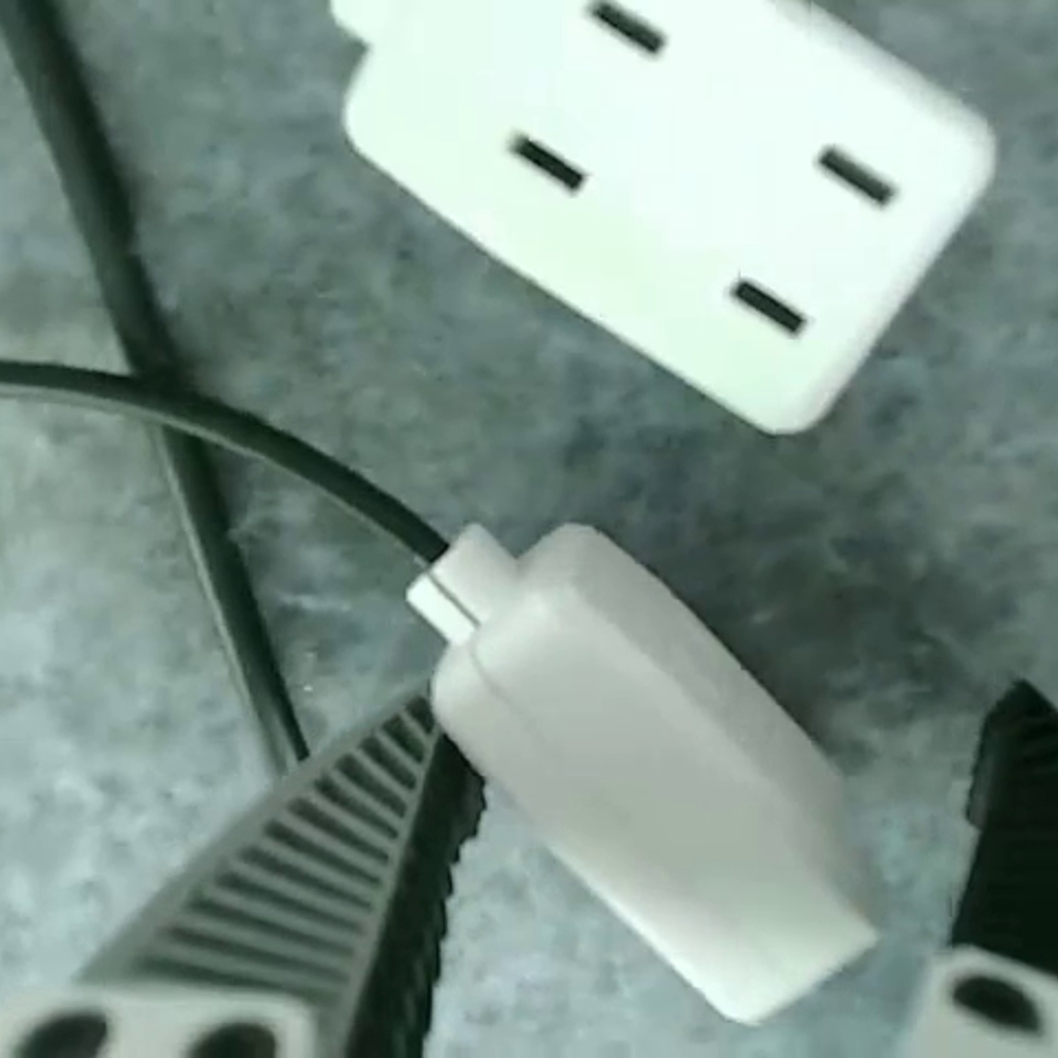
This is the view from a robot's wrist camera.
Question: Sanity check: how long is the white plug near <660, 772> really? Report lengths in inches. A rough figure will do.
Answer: Best guess, 2 in.

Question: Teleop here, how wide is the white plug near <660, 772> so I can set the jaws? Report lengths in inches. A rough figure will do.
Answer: Maybe 1 in.

